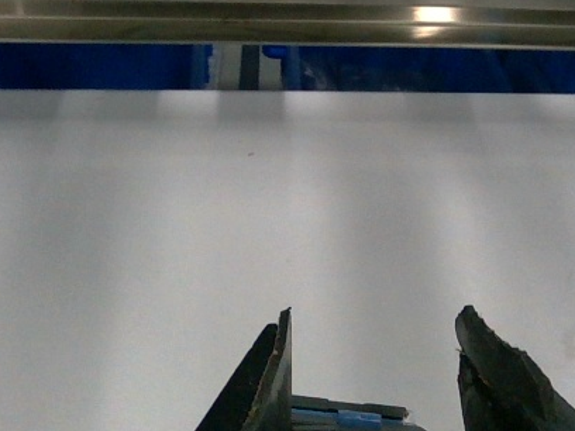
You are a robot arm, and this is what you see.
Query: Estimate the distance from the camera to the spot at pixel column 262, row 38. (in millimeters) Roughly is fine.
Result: 366 mm
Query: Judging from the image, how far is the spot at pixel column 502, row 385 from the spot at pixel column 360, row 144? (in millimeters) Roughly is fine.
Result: 384 mm
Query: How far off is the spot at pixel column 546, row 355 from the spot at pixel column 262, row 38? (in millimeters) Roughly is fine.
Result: 271 mm
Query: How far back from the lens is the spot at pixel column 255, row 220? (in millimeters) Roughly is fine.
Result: 405 mm
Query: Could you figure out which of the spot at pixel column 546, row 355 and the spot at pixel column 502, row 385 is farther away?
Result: the spot at pixel column 546, row 355
